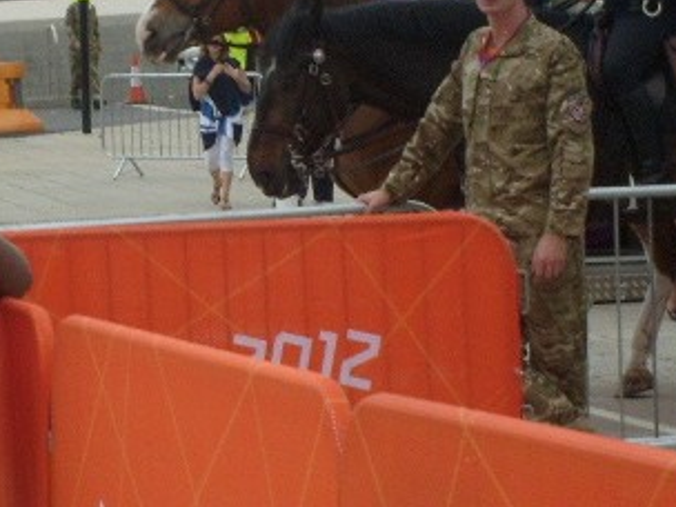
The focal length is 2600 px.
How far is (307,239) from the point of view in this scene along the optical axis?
8591 mm

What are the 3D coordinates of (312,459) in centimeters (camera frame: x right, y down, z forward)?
(-5, 39, 489)

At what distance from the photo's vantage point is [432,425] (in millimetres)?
4478

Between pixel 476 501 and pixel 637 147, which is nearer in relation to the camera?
pixel 476 501

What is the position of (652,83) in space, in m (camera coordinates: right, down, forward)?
(1.47, -0.80, 12.27)

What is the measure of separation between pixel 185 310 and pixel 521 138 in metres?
1.53

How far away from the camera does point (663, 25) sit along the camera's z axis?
39.7 ft

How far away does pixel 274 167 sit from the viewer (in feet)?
39.5

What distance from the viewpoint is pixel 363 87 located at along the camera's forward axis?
12.1 metres

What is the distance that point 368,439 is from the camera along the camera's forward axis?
4.67 metres

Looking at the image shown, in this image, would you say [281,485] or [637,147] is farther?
[637,147]

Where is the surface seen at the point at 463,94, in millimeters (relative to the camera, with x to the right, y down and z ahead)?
(458, -580, 9512)

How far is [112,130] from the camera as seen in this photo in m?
32.3

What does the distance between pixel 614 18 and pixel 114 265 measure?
4.36 meters

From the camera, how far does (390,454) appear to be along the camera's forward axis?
15.1 feet

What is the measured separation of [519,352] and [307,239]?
2.67ft

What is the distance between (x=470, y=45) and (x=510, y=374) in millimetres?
1411

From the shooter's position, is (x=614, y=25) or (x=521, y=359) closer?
(x=521, y=359)

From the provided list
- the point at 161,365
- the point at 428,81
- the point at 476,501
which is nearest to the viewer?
the point at 476,501

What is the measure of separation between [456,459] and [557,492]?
0.34 metres

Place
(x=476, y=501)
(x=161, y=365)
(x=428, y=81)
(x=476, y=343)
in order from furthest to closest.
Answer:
1. (x=428, y=81)
2. (x=476, y=343)
3. (x=161, y=365)
4. (x=476, y=501)

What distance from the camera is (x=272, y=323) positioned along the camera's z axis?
8.56 m

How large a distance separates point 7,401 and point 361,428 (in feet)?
7.62
